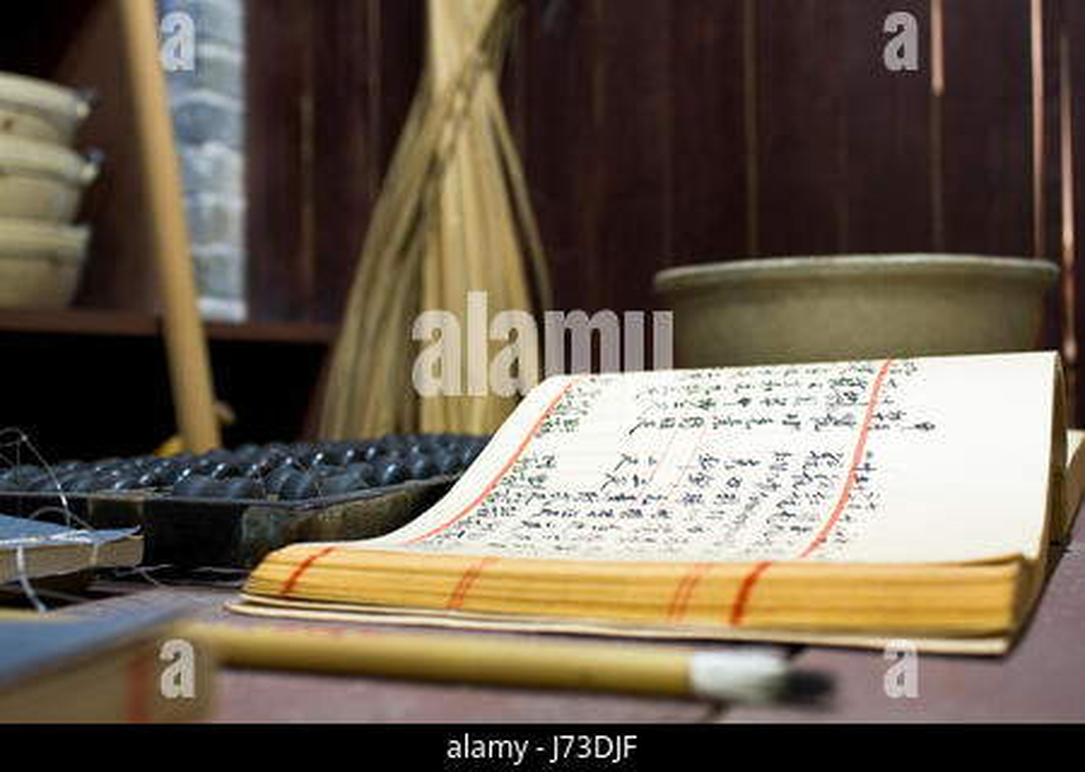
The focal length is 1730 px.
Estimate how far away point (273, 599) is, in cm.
53.1
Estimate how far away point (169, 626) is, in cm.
39.2
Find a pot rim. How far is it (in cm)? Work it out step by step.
Location: (857, 268)
Endpoints: (654, 278), (1059, 268)
Size in the image = √((1059 − 654)² + (278 − 268)²) = 405 px
Real size ≈ 20.1 cm
Distance = focal length × real size ÷ size in the image = 1730 × 20.1 ÷ 405 = 85.9 cm
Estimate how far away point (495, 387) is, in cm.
116.0
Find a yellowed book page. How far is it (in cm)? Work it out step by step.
Location: (596, 626)
Endpoints: (227, 604), (1009, 647)
Size in the image = √((1009 − 227)² + (647 − 604)²) = 783 px
Real size ≈ 23.0 cm
Distance = focal length × real size ÷ size in the image = 1730 × 23.0 ÷ 783 = 50.8 cm
